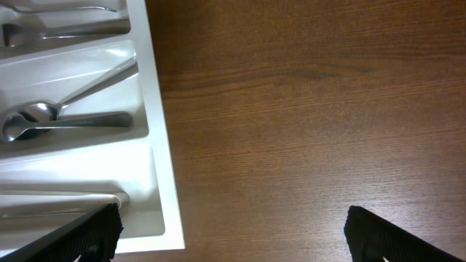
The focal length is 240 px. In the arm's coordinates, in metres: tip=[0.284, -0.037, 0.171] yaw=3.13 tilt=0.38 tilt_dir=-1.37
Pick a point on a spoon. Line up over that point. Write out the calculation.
Spoon: pixel (17, 124)
Going straight down, the gripper lands at: (245, 150)
Gap right in the picture ≈ -0.290 m
Gap up in the picture ≈ 0.030 m
Picture right, in the arm's axes = (cos(yaw), sin(yaw)) = (cos(3.13), sin(3.13)) = (-1.000, 0.012)
Picture up, in the arm's axes = (-sin(yaw), cos(yaw)) = (-0.012, -1.000)
Move = gap right × picture right + gap up × picture up = -0.290 × (-1.000, 0.012) + 0.030 × (-0.012, -1.000) = (0.290, -0.033) m
New position = tip + move = (0.284, -0.037) + (0.290, -0.033) = (0.574, -0.070) m
Distance to move = √(0.290² + (-0.033)²) = 0.292 m
Lined up to begin with (within 0.02 m)? 0.292 ≥ 0.02, so no
